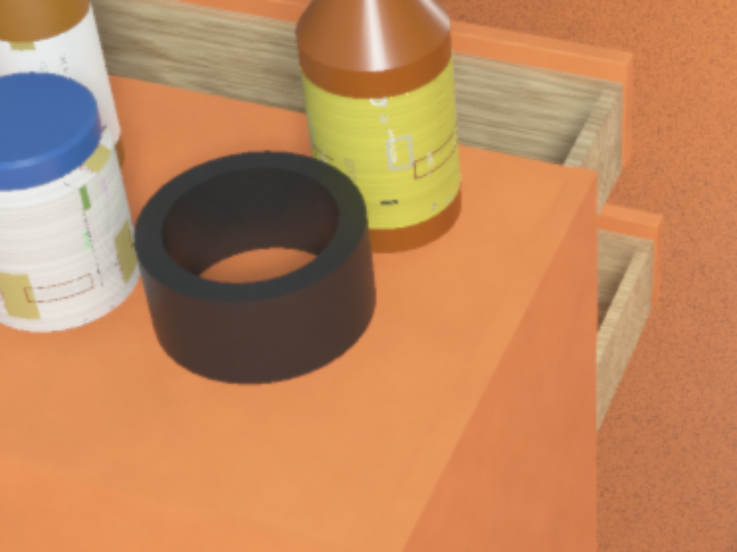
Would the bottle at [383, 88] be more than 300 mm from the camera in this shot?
yep

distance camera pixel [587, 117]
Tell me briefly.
Its depth is about 929 mm.

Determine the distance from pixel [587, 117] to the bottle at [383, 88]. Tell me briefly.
Looks like 235 mm.

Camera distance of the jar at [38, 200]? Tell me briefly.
The jar at [38, 200] sits about 711 mm away.

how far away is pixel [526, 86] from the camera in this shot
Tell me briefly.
Maybe 933 mm.

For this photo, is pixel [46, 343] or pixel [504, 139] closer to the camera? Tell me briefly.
I'd say pixel [46, 343].

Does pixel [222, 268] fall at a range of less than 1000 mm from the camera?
yep

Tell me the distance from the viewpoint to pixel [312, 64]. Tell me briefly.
730 mm.

